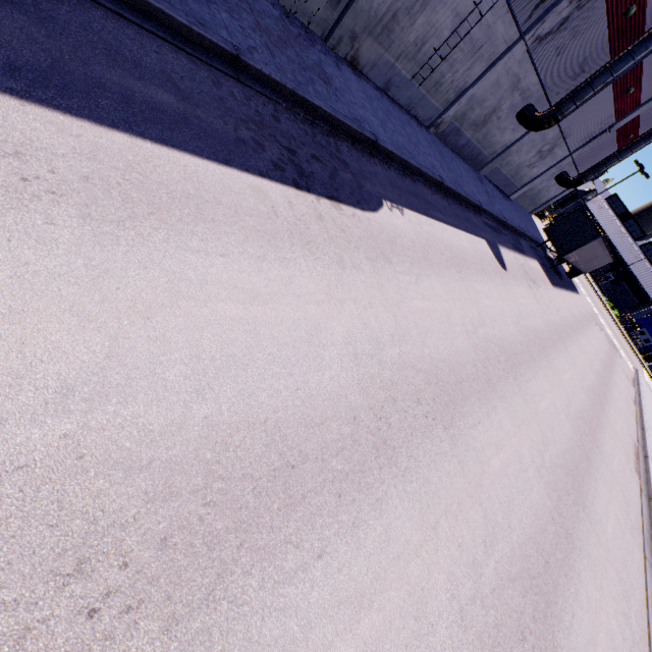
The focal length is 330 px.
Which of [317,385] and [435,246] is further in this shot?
[435,246]

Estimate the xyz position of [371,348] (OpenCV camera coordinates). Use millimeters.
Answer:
(792, 400, 5695)

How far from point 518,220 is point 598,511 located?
22.3m

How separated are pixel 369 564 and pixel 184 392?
114 inches

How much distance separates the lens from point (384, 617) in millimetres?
3625

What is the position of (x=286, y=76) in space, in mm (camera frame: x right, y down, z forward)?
(-945, -6002, 7855)

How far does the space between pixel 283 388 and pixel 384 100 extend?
14240 millimetres

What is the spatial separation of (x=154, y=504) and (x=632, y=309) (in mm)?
88519

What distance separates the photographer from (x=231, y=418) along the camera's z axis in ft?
11.4

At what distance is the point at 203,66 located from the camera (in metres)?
6.13

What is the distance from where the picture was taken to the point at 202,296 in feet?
12.8

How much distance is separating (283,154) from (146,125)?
2792 mm

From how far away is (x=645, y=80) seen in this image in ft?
67.9

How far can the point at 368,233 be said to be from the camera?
25.0 ft

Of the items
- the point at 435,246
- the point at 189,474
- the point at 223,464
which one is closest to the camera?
the point at 189,474

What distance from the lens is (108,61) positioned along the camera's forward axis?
459 centimetres

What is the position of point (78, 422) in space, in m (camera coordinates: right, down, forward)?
(-1.99, 0.78, 2.63)

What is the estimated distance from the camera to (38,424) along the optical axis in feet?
8.08

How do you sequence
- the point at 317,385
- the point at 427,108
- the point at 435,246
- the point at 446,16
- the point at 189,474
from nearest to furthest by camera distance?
the point at 189,474
the point at 317,385
the point at 435,246
the point at 446,16
the point at 427,108

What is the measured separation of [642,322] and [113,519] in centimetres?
8185

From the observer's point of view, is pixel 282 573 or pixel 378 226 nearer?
pixel 282 573

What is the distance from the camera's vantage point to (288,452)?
3746 mm

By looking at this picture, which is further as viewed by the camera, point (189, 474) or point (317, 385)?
point (317, 385)
